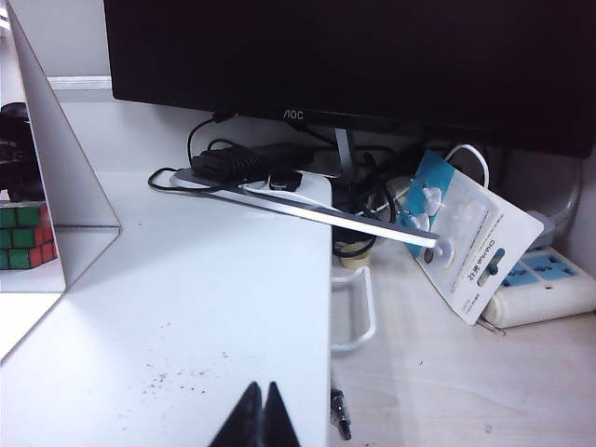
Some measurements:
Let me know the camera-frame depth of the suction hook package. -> The camera sees the suction hook package at a depth of 36.9 cm.
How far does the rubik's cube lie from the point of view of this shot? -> The depth of the rubik's cube is 31.6 cm.
